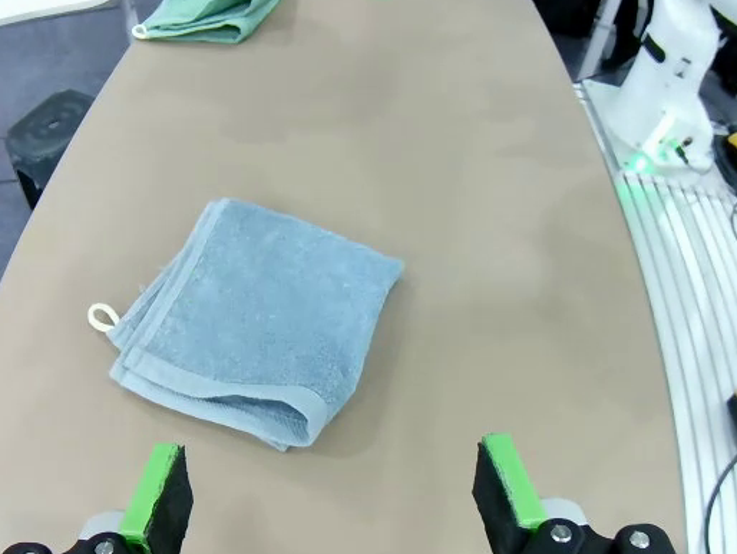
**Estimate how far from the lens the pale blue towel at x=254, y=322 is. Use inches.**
~15.2 inches.

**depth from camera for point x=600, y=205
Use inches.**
~19.6 inches.

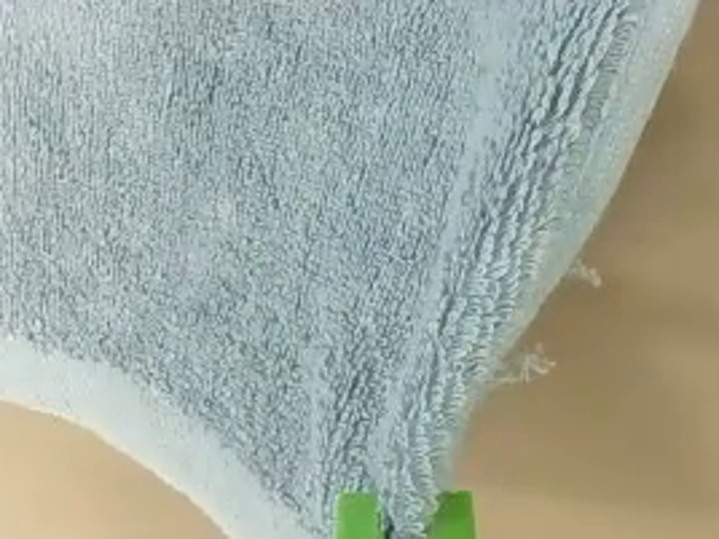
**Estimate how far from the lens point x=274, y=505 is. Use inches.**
~9.1 inches.

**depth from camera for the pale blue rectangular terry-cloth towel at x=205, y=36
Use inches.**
~8.1 inches.

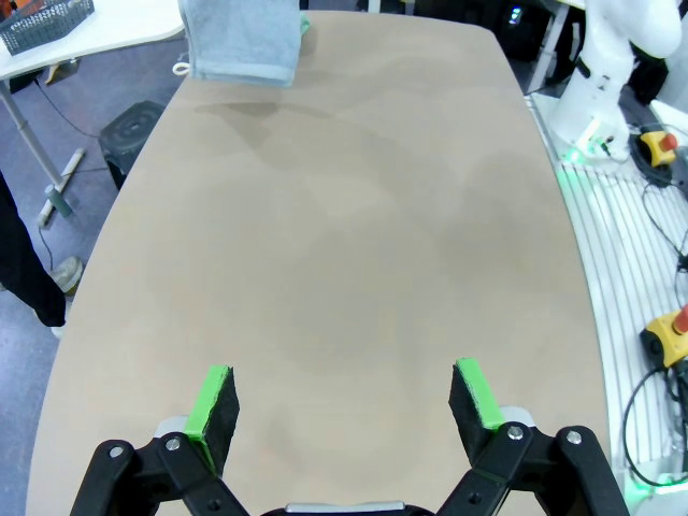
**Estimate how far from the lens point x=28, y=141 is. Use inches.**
~53.6 inches.

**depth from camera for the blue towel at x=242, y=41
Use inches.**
~17.4 inches.

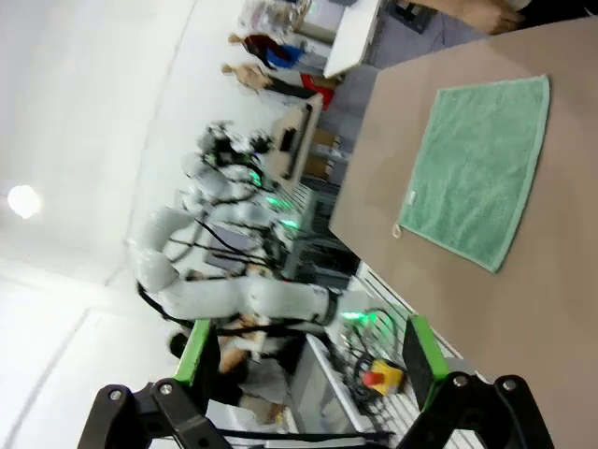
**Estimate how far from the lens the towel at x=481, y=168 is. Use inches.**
~21.3 inches.

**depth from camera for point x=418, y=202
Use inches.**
~28.2 inches.

